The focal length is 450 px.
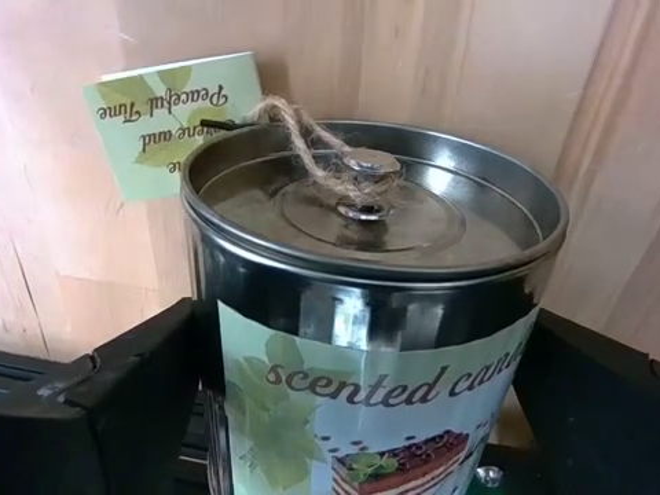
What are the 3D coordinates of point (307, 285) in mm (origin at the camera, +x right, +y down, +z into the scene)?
(-4, 6, 68)

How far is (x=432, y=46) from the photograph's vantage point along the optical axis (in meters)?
0.121

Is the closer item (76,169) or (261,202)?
(261,202)

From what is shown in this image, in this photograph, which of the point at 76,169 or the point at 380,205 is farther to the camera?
the point at 76,169

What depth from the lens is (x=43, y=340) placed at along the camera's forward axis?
0.204 m

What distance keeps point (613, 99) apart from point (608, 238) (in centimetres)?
4.4

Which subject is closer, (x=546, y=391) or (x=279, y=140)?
(x=546, y=391)

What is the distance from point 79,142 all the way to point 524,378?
0.498ft

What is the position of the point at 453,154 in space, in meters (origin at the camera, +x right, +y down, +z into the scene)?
(0.031, -0.023, 0.114)

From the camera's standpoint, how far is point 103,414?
62mm

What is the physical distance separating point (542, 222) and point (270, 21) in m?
0.088

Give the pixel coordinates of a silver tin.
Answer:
(376,261)

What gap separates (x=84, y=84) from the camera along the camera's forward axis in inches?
5.42

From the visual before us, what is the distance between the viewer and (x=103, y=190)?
0.157 m

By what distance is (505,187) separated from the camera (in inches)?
4.10

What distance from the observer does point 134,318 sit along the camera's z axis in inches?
7.40

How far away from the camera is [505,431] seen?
0.191m

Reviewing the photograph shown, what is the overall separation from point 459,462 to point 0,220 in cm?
18.3
